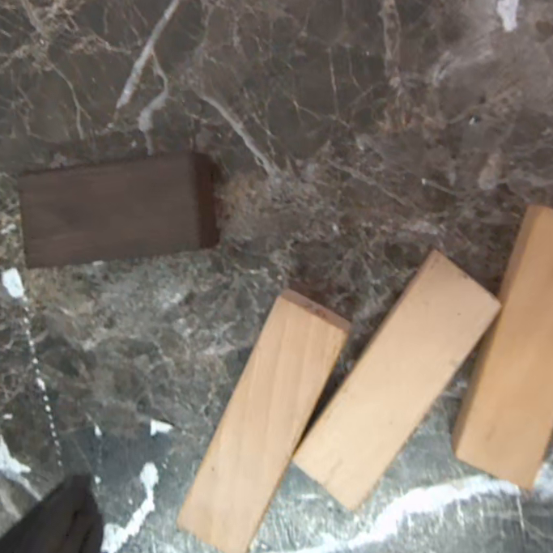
Along its longest axis, how long is the dark brown rectangular block @ (119, 209)? 6.3 cm.
Compute the depth of the dark brown rectangular block @ (119, 209) in camera coordinates. 17.3 cm.
